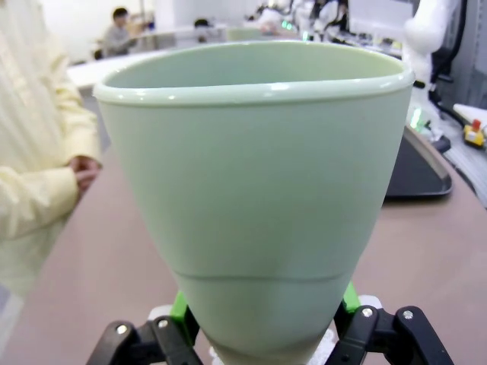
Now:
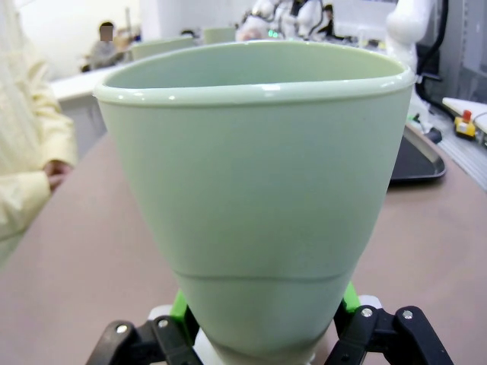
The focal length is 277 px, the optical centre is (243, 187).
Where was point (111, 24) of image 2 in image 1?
[124, 10]
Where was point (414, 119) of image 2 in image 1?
[425, 125]
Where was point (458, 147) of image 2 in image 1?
[465, 155]
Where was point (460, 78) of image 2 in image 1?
[471, 81]
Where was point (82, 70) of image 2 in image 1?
[94, 55]
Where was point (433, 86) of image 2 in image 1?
[443, 86]
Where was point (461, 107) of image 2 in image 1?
[471, 115]
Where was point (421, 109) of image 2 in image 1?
[433, 116]
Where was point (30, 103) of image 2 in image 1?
[54, 96]
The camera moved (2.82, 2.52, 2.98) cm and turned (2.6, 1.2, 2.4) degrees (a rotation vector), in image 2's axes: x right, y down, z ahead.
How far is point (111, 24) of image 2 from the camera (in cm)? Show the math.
Same point in image 1: (124, 10)
Lens distortion: too large to triangulate
Depth by eye ≈ 263.6 cm
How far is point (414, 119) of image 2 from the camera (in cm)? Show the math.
Same point in image 1: (425, 125)
Lens distortion: too large to triangulate
Depth by eye ≈ 74.4 cm
